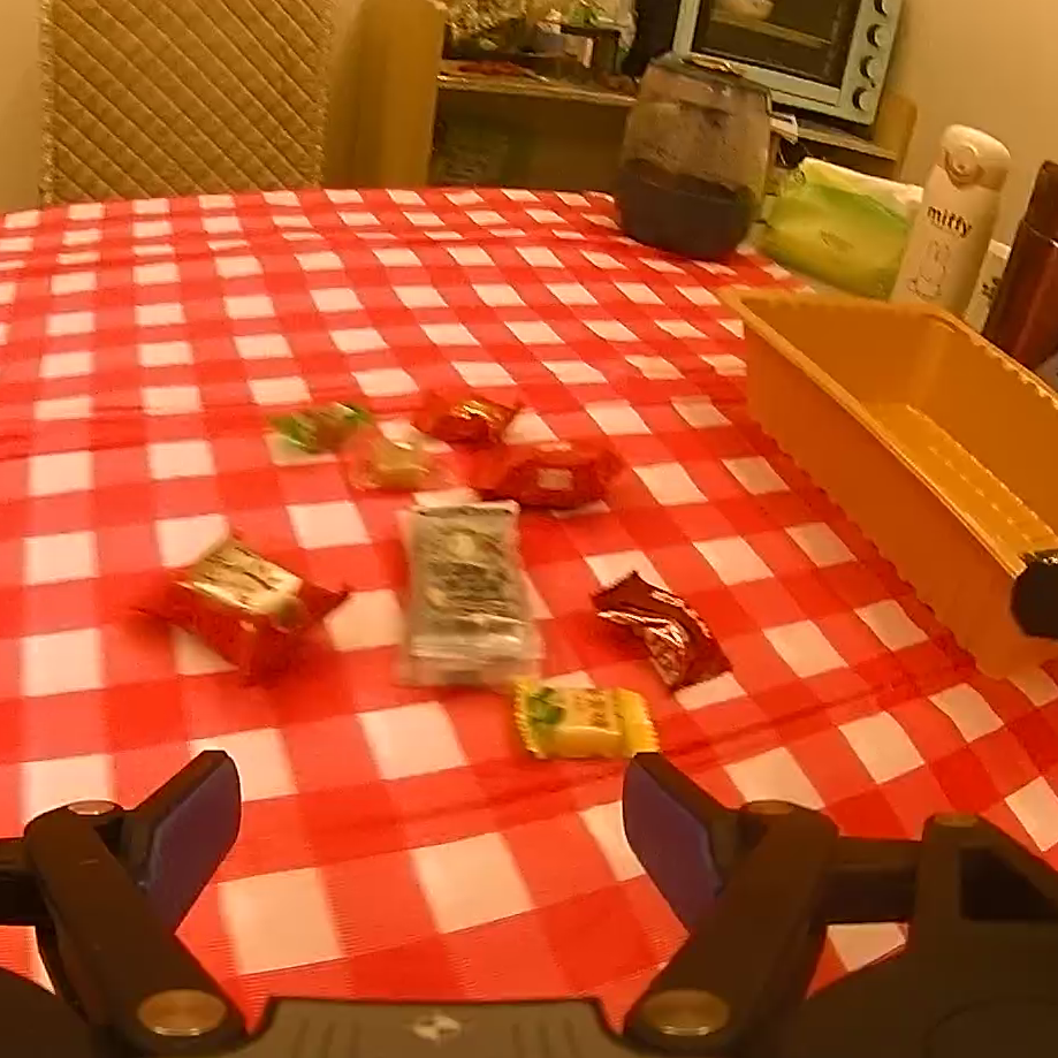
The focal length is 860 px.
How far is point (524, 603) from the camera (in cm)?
29.8
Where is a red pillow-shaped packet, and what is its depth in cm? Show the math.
Location: (248, 604)
Endpoints: (215, 650), (267, 558)
Apparent size = √((267 − 215)² + (650 − 558)²) = 106 px
True size ≈ 3.5 cm
Distance = focal length × true size / apparent size = 860 × 3.5 / 106 = 28.4 cm
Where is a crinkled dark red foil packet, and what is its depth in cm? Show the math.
Location: (656, 628)
Endpoints: (615, 583), (710, 680)
Apparent size = √((710 − 615)² + (680 − 583)²) = 136 px
True size ≈ 5.1 cm
Distance = focal length × true size / apparent size = 860 × 5.1 / 136 = 32.2 cm
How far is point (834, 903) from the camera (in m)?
0.083
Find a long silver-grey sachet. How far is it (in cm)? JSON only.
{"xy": [469, 591], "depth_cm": 29.6}
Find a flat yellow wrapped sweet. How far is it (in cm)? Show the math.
Location: (586, 722)
Endpoints: (584, 759), (586, 685)
Apparent size = √((586 − 584)² + (759 − 685)²) = 74 px
True size ≈ 2.4 cm
Distance = focal length × true size / apparent size = 860 × 2.4 / 74 = 27.9 cm
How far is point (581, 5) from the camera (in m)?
1.259
